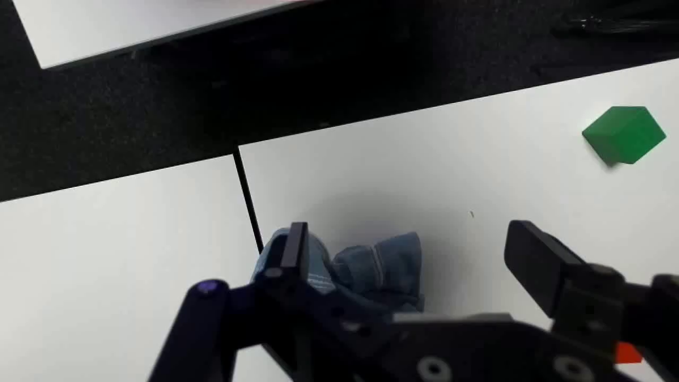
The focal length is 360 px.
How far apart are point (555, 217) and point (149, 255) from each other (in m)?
0.564

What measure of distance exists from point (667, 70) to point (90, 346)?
34.38 inches

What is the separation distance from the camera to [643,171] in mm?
485

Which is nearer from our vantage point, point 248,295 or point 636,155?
point 248,295

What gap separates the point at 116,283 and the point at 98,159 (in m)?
1.046

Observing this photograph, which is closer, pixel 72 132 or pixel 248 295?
pixel 248 295

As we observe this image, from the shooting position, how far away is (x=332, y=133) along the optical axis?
0.476 meters

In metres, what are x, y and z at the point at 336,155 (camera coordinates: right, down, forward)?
(0.003, -0.046, 0.480)

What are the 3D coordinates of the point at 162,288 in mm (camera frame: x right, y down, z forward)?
(-245, 141, 519)

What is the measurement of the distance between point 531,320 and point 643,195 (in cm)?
22.9

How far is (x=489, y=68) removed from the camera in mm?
1279

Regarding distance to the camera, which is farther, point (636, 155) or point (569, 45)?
point (569, 45)

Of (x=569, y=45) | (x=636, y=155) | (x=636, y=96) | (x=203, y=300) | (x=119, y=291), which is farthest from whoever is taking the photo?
(x=569, y=45)

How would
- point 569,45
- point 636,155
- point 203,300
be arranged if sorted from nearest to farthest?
point 203,300
point 636,155
point 569,45

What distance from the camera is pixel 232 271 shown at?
0.513 meters

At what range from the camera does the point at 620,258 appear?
511 millimetres

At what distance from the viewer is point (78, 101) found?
131.8 centimetres

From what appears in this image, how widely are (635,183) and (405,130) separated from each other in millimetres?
321

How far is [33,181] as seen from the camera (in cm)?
137.8

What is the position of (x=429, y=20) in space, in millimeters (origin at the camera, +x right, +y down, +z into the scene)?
(327, -581, 1240)

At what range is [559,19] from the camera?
1.248 metres

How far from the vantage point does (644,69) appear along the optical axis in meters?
0.460

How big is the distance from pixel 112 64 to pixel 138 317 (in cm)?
110.2
